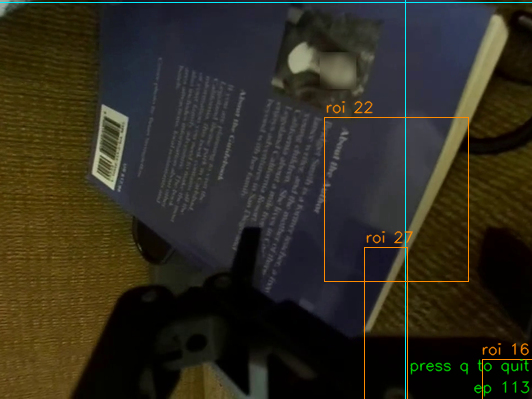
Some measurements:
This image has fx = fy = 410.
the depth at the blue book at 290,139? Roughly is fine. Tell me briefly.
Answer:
Roughly 189 mm.
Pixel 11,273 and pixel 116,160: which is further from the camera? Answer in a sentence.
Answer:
Pixel 11,273 sits farther back.
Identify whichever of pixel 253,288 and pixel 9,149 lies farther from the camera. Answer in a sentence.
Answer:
That's pixel 9,149.
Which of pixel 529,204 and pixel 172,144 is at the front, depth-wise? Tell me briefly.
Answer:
Pixel 529,204, by the look of it.
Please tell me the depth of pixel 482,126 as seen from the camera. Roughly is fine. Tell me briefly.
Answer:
158 mm, roughly.
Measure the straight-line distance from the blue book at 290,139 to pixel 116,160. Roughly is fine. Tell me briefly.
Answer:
About 143 mm.
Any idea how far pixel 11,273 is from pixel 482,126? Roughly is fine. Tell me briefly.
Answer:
Best guess: 342 mm.
